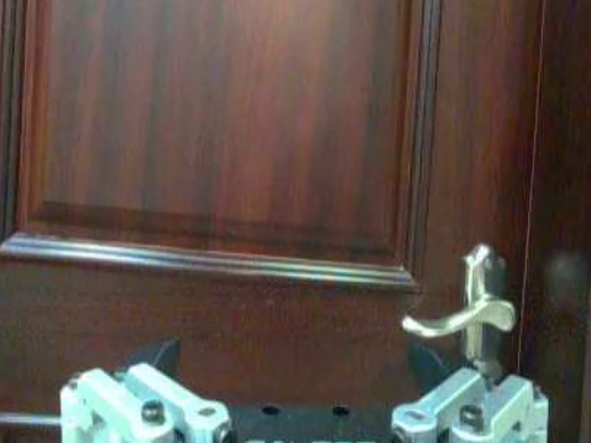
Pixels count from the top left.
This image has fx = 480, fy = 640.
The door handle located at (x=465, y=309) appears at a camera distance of 19.3 inches.
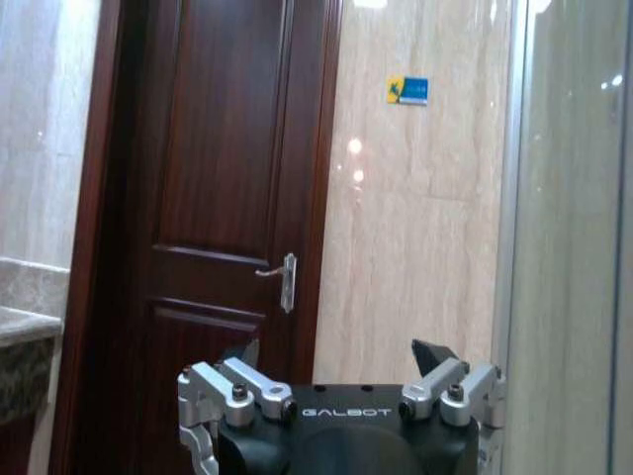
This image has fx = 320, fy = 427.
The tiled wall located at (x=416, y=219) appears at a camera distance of 37.5 inches.
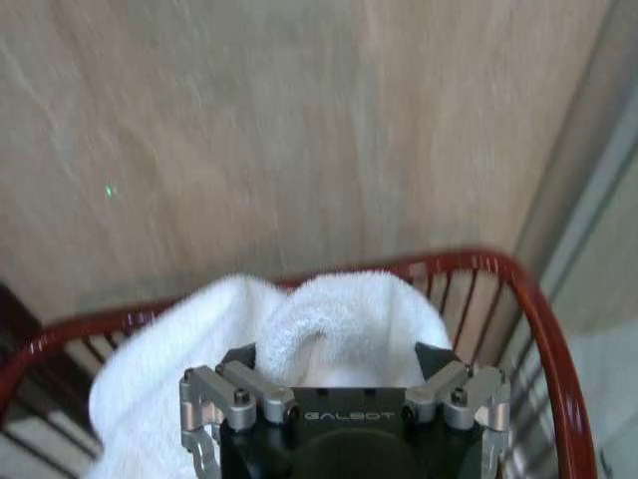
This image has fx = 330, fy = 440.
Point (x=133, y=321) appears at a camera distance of 10.2 inches.
